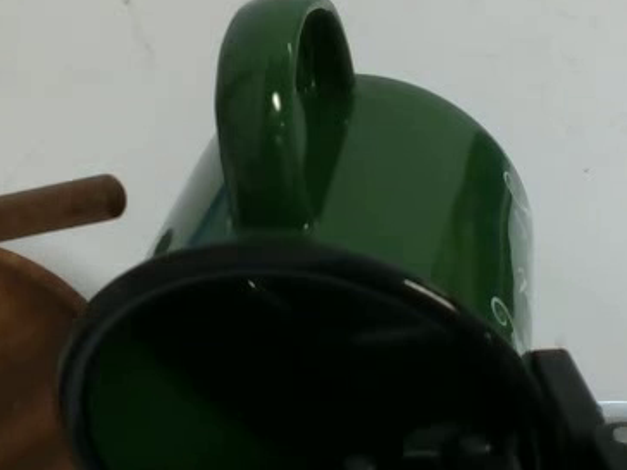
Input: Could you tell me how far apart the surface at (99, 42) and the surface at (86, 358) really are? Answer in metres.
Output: Looks like 0.303m.
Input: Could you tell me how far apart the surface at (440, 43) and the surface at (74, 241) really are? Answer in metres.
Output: Looks like 0.203m.
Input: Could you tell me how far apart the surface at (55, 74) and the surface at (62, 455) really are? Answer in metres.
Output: Looks like 0.177m.
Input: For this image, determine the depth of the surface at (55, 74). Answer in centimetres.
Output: Close to 43.7cm.
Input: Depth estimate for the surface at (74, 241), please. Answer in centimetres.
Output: Its depth is about 40.1cm.
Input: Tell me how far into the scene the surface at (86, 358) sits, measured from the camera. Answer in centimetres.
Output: Looks like 17.0cm.
